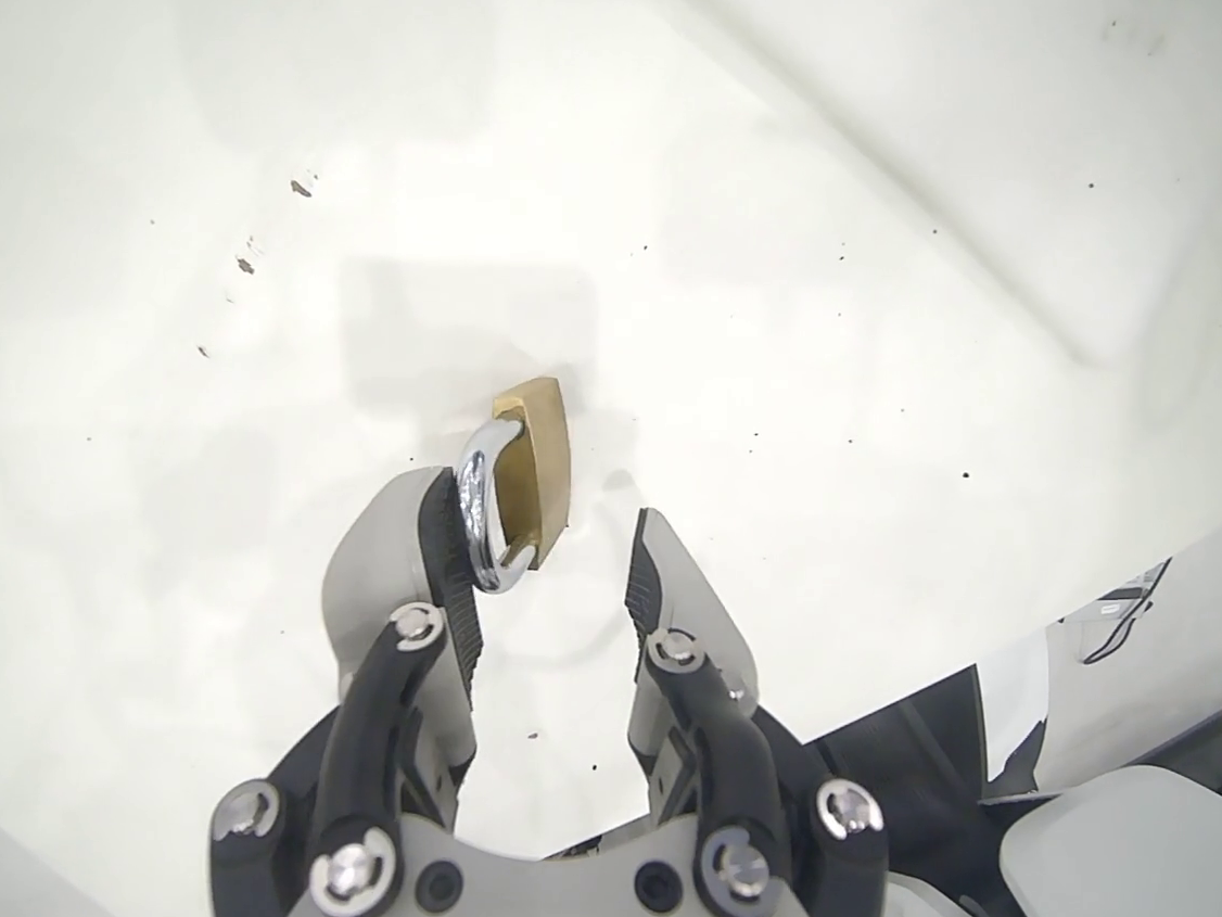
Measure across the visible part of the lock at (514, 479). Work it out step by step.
True size ≈ 4.3 cm
Endpoints: (505, 392), (525, 571)
Size in pixels = √((525 - 505)² + (571 - 392)²) = 180 px
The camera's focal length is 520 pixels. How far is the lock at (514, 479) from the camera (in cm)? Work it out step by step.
Depth = focal length × true size / size in pixels = 520 × 4.3 / 180 = 12.4 cm
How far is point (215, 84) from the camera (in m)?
0.11
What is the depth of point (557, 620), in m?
0.19
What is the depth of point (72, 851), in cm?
20.4
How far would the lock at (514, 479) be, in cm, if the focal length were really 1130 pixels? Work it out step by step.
Depth = focal length × true size / size in pixels = 1130 × 4.3 / 180 = 27.0 cm
